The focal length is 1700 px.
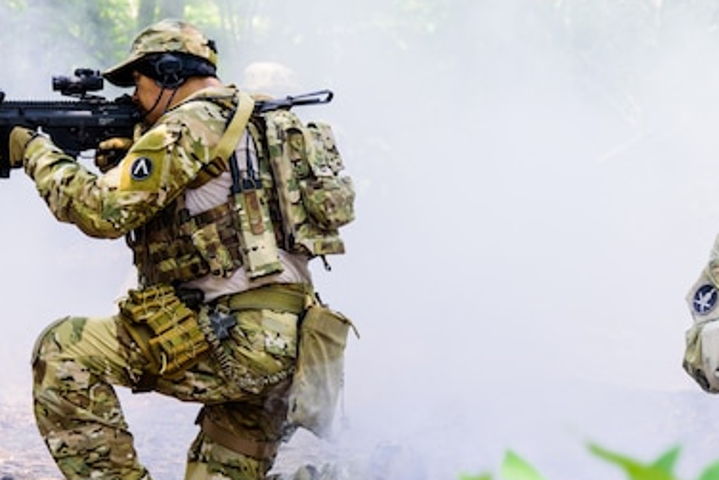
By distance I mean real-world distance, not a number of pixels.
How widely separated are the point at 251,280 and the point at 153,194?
500 mm

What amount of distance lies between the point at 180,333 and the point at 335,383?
568 millimetres

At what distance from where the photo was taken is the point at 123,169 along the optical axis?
5.33 meters

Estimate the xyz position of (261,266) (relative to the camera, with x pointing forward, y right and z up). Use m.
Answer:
(5.51, -0.32, -0.09)

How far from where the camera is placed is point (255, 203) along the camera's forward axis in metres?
5.56

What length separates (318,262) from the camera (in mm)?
15471

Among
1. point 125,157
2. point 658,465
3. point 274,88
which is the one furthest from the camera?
point 274,88

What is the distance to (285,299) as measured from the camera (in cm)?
571

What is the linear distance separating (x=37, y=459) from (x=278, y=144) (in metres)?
2.74

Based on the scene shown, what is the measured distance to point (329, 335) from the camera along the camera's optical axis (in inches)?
223

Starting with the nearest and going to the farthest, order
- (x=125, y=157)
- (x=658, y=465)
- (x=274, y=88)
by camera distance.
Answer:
(x=658, y=465), (x=125, y=157), (x=274, y=88)

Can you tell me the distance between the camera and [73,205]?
213 inches

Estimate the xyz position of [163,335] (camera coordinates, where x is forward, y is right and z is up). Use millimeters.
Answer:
(5485, -626, -305)

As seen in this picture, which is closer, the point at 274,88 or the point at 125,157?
the point at 125,157

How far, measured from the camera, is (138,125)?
229 inches

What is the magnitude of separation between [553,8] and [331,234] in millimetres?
15922

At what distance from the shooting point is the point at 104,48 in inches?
620

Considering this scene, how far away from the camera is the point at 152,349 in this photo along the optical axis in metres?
5.52

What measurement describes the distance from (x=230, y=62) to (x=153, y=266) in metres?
10.7

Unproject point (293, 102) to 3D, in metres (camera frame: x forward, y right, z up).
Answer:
(5.60, -0.22, 0.45)

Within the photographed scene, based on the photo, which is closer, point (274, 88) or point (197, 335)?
point (197, 335)

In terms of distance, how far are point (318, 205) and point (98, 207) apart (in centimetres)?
74

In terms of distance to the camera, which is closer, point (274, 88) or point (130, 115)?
point (130, 115)
